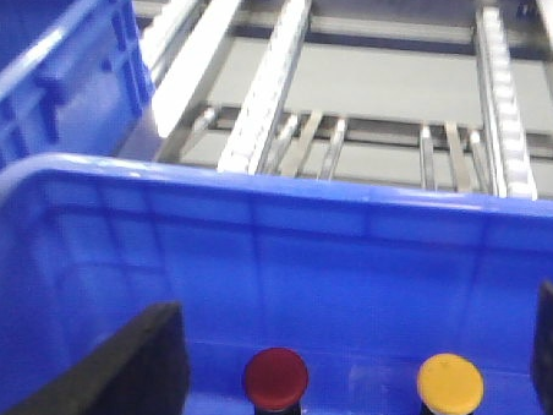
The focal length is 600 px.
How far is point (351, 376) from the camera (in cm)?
43.6
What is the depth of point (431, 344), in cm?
42.8
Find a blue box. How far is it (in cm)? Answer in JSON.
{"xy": [368, 279], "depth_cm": 38.9}
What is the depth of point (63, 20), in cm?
49.5
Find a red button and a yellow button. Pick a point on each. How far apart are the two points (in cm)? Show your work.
Red button: at (275, 372), depth: about 35.7 cm
Yellow button: at (450, 385), depth: about 35.1 cm
Gap across the image: about 10.2 cm
Depth gap = 35.7 - 35.1 = 0.6 cm
Total distance = sqrt(gap across the image^2 + depth gap^2) = sqrt(10.2^2 + 0.6^2) = 10.2 cm
